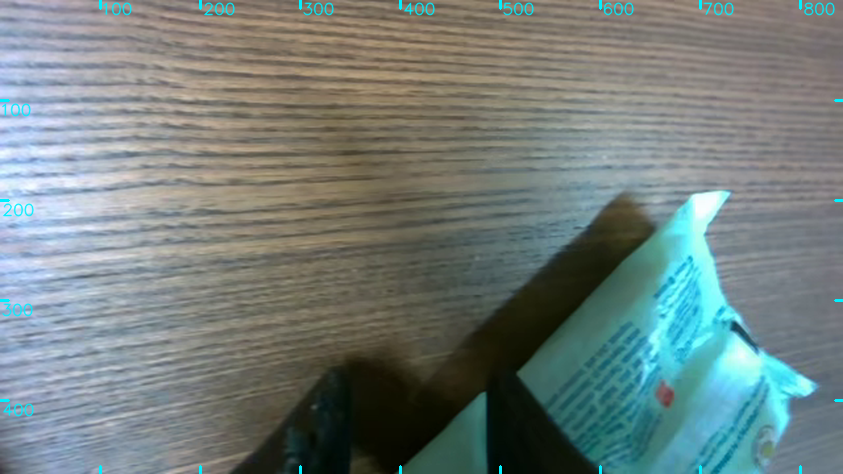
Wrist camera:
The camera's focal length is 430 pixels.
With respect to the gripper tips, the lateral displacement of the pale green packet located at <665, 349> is 63 millimeters to the right.
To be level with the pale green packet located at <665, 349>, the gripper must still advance 14 millimeters.
